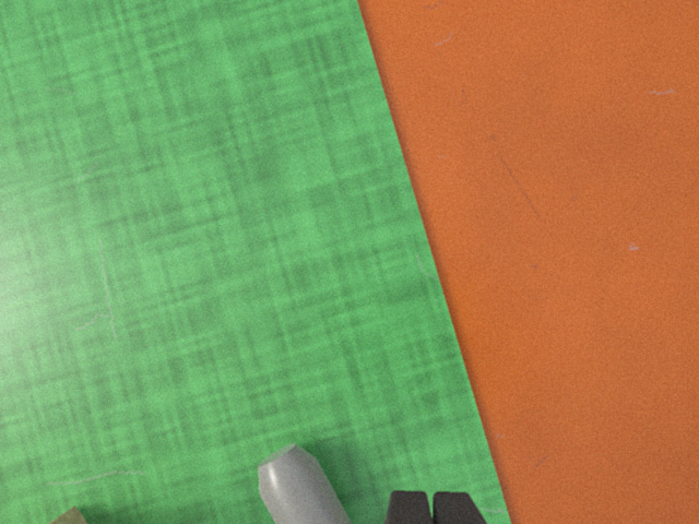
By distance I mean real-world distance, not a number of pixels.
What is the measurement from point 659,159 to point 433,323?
88mm

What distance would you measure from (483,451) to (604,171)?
0.095 m

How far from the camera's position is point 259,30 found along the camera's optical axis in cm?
20.2

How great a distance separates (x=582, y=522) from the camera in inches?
7.69

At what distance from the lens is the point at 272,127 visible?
0.201m

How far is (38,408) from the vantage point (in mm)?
204

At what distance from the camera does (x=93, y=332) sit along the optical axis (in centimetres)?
20.4

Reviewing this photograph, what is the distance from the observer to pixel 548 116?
0.649 feet

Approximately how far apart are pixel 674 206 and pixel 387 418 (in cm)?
11.2

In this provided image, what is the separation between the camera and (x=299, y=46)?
7.91 inches

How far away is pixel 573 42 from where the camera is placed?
198mm

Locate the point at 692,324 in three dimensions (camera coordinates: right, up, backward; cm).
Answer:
(10.7, -2.0, -19.4)

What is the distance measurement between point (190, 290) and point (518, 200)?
4.22 inches

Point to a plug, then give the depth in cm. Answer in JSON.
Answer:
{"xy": [298, 489], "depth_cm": 18.0}

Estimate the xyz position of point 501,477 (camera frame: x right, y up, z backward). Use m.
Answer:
(0.048, -0.068, -0.197)
